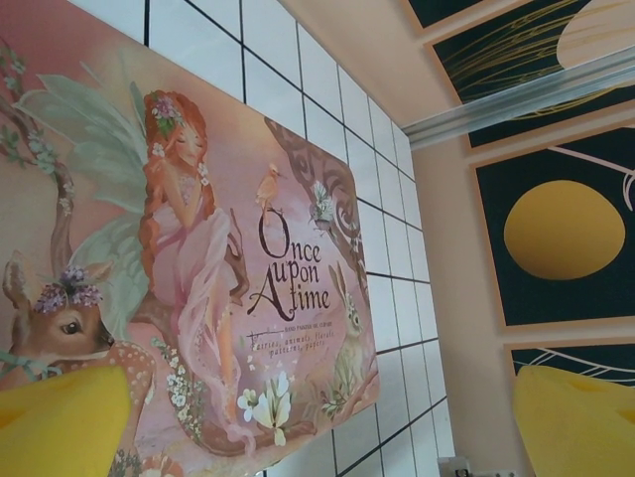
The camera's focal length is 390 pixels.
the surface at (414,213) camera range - 72.8 centimeters.
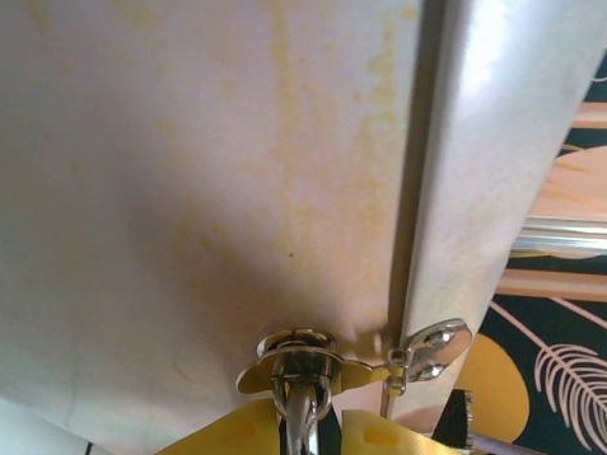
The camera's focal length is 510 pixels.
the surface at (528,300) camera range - 75.3 centimeters.
